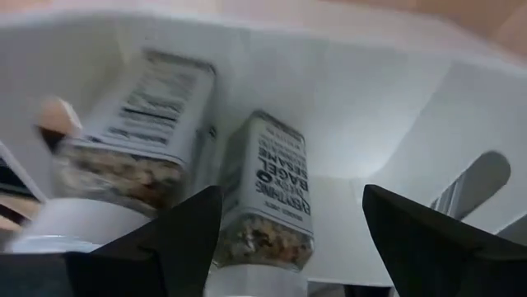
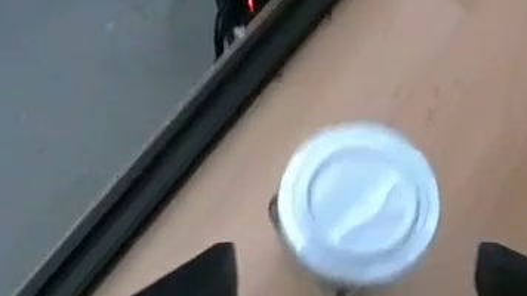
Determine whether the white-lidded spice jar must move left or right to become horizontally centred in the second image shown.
left
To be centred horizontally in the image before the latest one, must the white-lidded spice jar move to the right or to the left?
right
